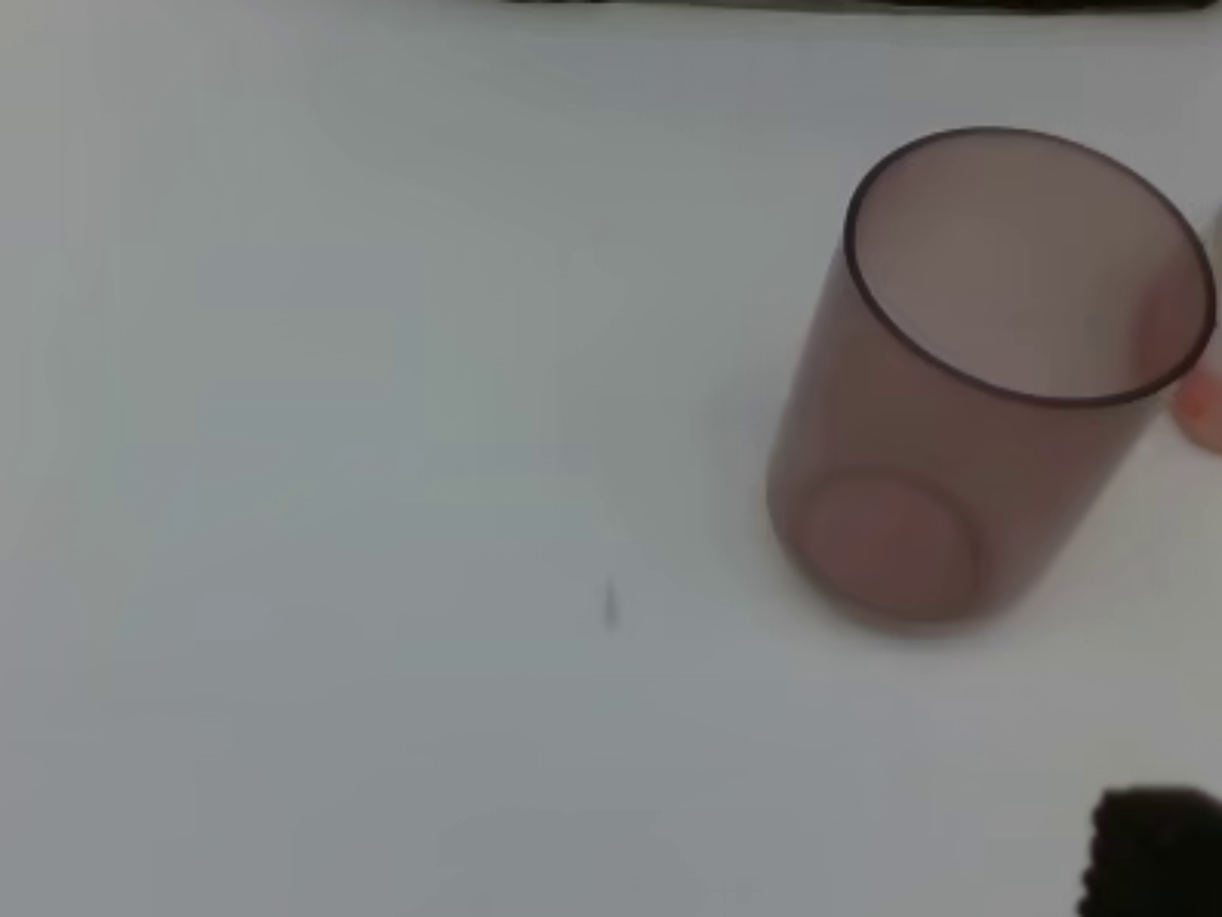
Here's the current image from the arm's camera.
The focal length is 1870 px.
What's the physical length of the mauve cup near <1020, 293>?
113 mm, roughly.
Tell me how wide the mauve cup near <1020, 293> is.
The mauve cup near <1020, 293>: about 68 mm.
